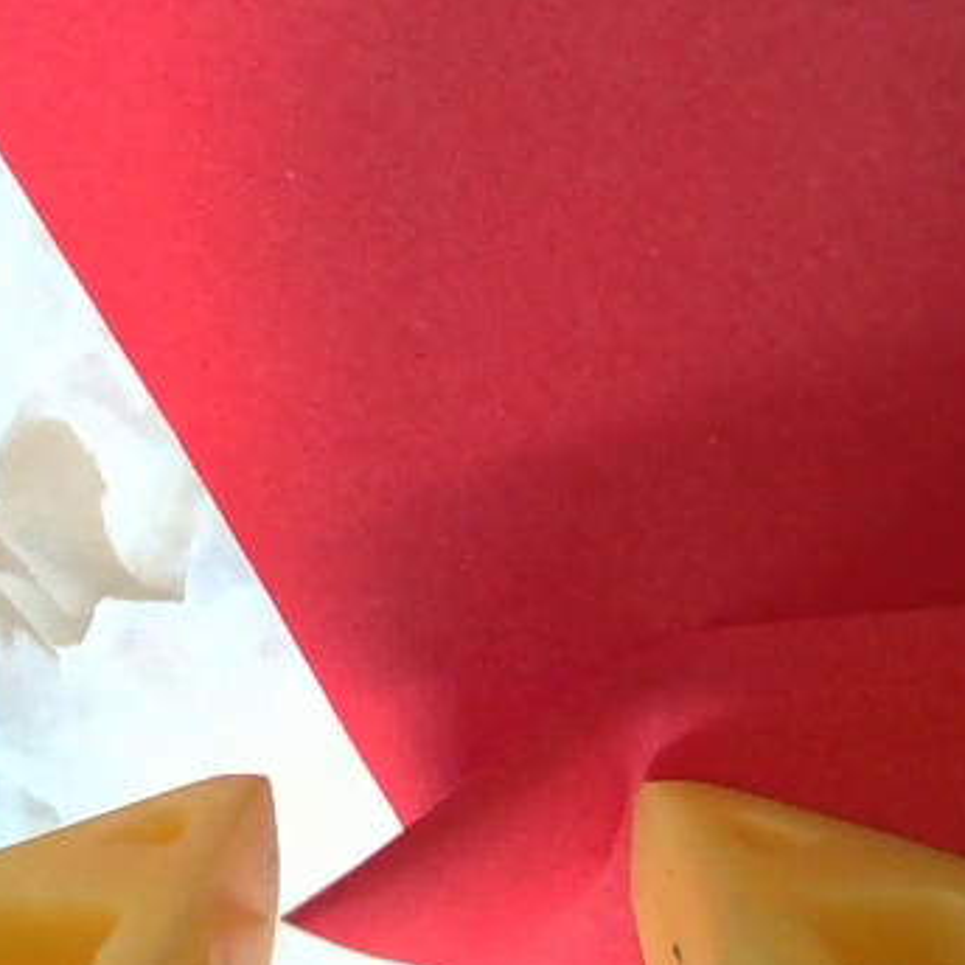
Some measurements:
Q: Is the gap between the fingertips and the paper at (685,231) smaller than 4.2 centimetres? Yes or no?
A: No.
